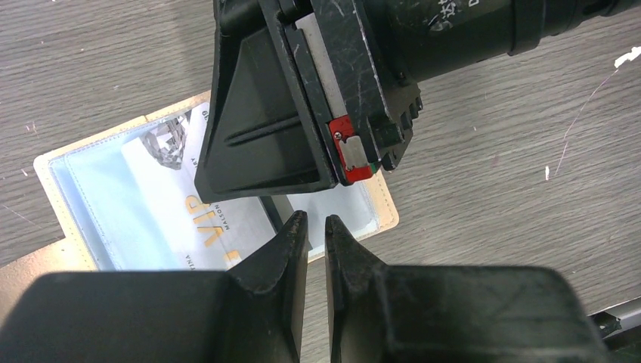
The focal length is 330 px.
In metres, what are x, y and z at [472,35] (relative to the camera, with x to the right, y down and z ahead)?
(0.039, -0.038, 0.083)

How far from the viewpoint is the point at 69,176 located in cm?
15.5

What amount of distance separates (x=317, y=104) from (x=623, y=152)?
217mm

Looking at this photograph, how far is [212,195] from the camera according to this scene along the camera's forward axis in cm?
14.7

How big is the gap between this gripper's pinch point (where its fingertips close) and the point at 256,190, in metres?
0.033

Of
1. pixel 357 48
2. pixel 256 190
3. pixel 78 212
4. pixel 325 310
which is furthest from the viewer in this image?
pixel 325 310

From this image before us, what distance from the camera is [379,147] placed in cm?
8.7

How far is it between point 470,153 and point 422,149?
0.030m

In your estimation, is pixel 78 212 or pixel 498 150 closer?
pixel 78 212

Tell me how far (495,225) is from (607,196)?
0.077 meters

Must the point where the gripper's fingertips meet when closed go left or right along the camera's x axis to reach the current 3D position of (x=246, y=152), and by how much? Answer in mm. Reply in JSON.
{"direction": "left", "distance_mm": 27}

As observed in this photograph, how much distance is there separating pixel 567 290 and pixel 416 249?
158 millimetres

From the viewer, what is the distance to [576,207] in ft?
0.651

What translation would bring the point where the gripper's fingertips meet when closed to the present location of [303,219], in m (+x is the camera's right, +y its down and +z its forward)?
(-0.005, -0.003, -0.014)

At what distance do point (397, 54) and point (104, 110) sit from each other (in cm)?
14.9

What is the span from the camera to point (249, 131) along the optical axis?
0.125 metres

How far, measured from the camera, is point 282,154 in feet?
0.399

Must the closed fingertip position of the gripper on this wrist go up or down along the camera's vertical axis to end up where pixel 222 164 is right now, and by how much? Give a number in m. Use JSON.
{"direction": "up", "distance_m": 0.026}

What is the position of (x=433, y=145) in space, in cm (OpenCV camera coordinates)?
(6.4, -2.2, 18.5)

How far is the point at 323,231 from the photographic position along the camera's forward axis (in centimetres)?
17.7

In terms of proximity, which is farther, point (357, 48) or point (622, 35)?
point (622, 35)

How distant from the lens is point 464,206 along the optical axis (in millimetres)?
189

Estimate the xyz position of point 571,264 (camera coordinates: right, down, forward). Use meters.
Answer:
(0.156, 0.050, 0.200)

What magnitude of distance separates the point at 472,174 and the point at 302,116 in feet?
0.433

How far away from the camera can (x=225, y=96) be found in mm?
124

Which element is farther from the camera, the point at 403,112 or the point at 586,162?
the point at 586,162

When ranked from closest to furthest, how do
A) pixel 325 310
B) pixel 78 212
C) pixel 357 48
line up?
pixel 357 48, pixel 78 212, pixel 325 310
